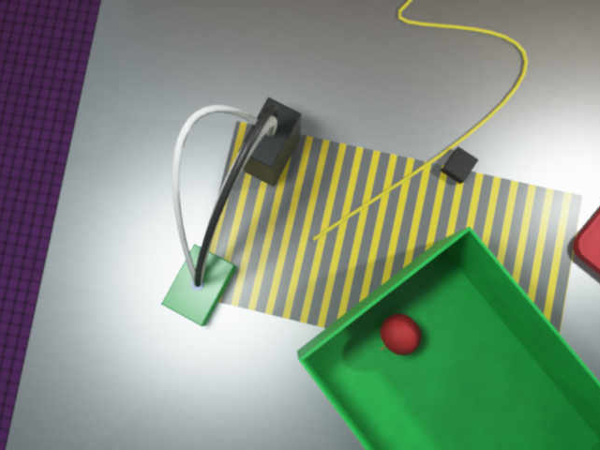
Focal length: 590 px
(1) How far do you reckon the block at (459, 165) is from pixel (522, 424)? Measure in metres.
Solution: 0.426m
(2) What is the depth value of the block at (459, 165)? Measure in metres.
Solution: 0.996m
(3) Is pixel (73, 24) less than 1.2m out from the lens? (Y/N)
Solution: N
